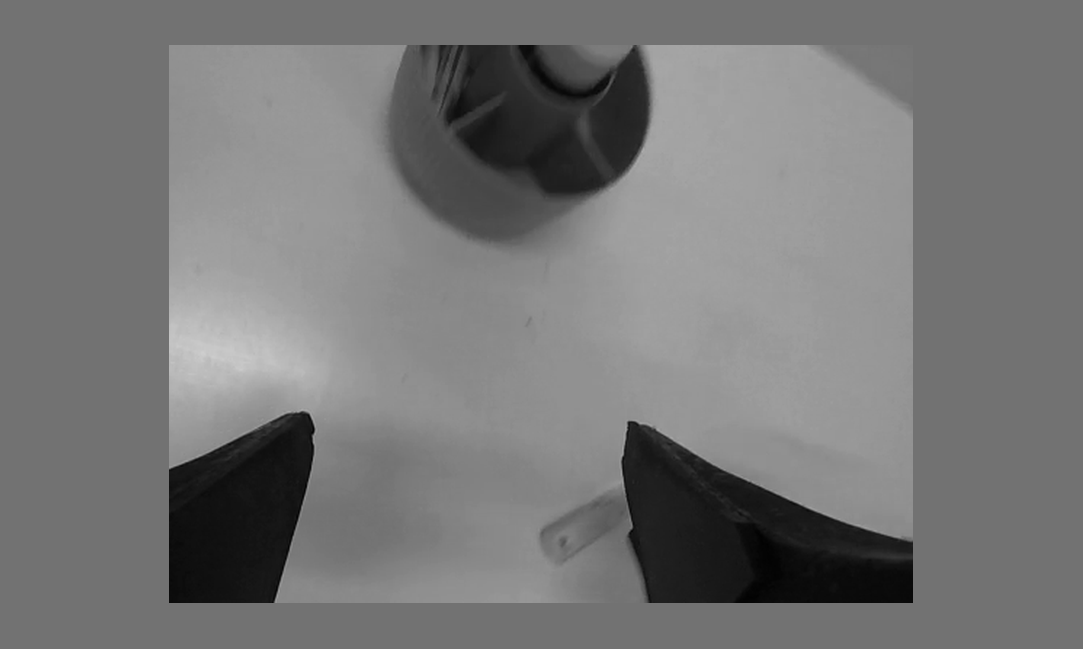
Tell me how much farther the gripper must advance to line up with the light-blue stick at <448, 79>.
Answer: about 10.5 in
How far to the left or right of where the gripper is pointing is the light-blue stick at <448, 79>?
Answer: left: 0.8 in
